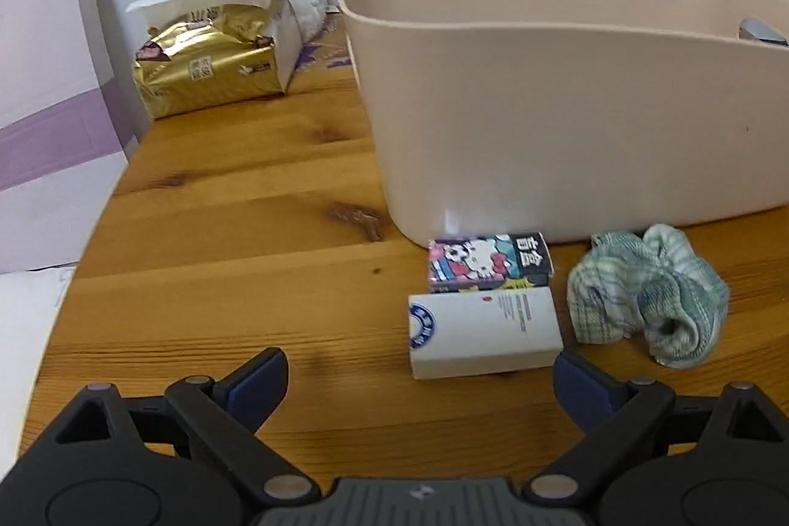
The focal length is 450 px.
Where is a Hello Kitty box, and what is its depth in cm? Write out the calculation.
Pixel: (489, 261)
Endpoints: (428, 266), (550, 259)
Apparent size = sqrt((550 - 428)**2 + (266 - 259)**2) = 122 px
True size ~ 5.2 cm
Distance from the camera = focal length * true size / apparent size = 450 * 5.2 / 122 = 19.2 cm
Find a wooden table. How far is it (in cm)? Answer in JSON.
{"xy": [227, 227], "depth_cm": 24.8}
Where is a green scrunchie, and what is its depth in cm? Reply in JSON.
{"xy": [647, 294], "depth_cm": 14.1}
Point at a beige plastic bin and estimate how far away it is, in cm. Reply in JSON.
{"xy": [574, 93], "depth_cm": 14.1}
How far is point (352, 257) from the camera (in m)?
0.226
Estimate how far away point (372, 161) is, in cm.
27.9
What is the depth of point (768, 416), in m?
0.068
